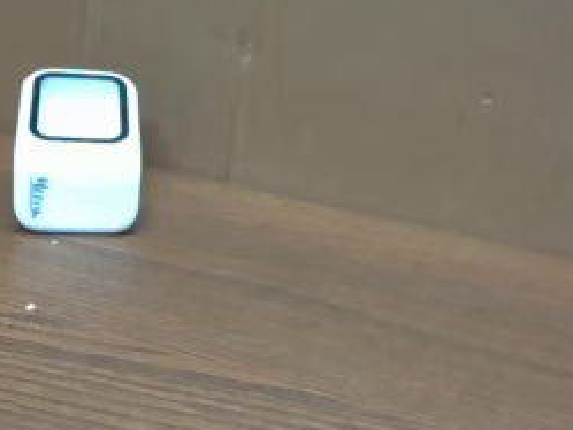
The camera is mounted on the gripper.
Q1. What's the distance to the point at (x=274, y=139) from the camera position? (in inches)
A1. approx. 25.1 inches

Q2. What's the distance to the point at (x=489, y=277) from the camera position? (in inches)
A2. approx. 22.4 inches

Q3. What's the distance to the point at (x=562, y=166) from the camera position? (in inches)
A3. approx. 23.3 inches

Q4. What's the distance to the point at (x=445, y=240) from the camera position? (in inches)
A4. approx. 24.3 inches

Q5. What's the distance to the point at (x=231, y=56) from the camera position? (in inches)
A5. approx. 24.3 inches

Q6. What's the distance to the point at (x=28, y=311) from the camera position? (in inches)
A6. approx. 17.2 inches

